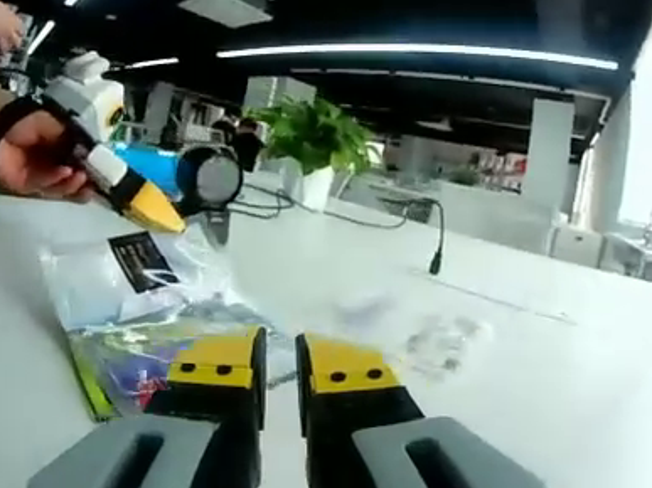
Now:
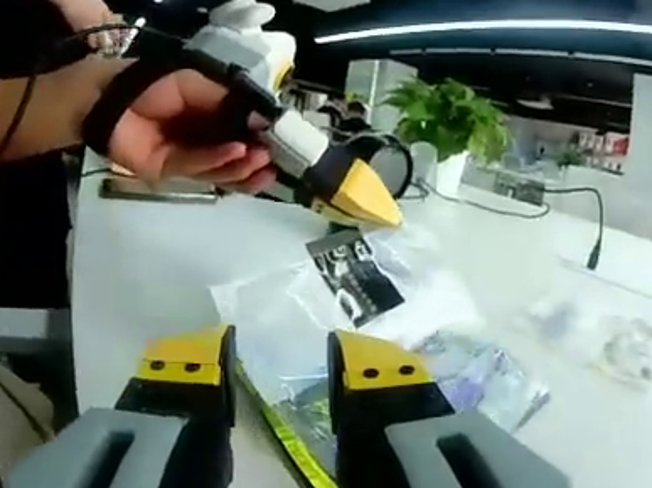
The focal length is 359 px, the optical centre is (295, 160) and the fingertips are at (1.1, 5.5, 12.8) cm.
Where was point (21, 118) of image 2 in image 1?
out of view
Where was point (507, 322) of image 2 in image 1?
[305, 313]
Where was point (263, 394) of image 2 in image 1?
[71, 333]
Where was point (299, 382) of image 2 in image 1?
[95, 326]
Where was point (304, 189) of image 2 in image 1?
[114, 202]
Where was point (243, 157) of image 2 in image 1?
[71, 177]
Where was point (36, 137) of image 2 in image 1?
out of view
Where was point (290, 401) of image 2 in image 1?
[88, 338]
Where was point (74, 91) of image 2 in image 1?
out of view
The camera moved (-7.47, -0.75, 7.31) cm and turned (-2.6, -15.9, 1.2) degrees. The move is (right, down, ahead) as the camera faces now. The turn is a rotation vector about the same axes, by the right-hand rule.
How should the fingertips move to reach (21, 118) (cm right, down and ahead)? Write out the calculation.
Same point in image 1: out of view, so can't triangulate
Depth ≈ 20.1 cm
Right of the camera ≈ -19.8 cm
Down from the camera ≈ -3.0 cm
From the fingertips = (right, down, depth) - fingertips = (-19.8, -3.0, 20.1) - (1.1, 5.5, 12.8) = (-20.9, -8.5, 7.3) cm
Between the fingers? no
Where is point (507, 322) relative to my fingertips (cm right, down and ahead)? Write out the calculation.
Same point in image 1: (305, 313)
Lens distortion: too large to triangulate
Depth ≈ 24.5 cm
Right of the camera ≈ 18.3 cm
Down from the camera ≈ 13.9 cm
From the fingertips = (right, down, depth) - fingertips = (18.3, 13.9, 24.5) - (1.1, 5.5, 12.8) = (17.2, 8.4, 11.7) cm
Between the fingers? no
